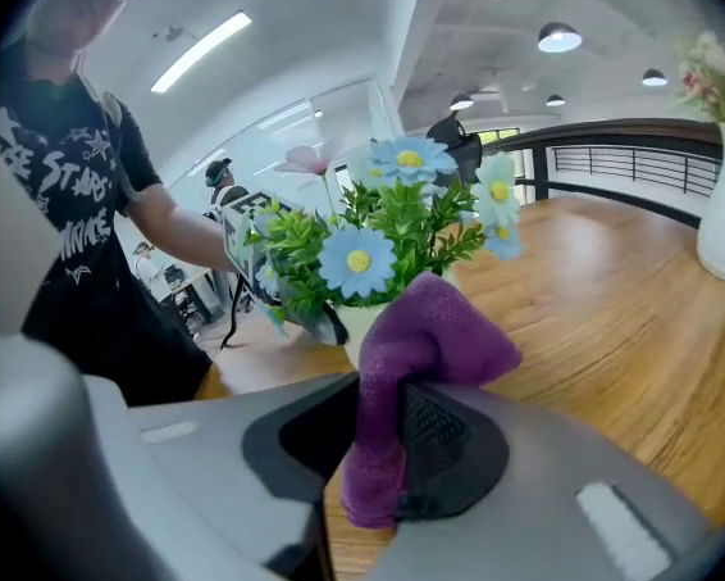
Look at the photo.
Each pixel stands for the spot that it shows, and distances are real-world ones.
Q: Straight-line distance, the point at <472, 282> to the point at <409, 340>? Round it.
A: 19 centimeters
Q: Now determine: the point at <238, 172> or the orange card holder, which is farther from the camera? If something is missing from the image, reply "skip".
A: skip
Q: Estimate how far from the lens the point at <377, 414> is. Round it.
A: 10 centimeters
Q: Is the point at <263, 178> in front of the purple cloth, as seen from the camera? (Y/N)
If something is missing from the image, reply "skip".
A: N
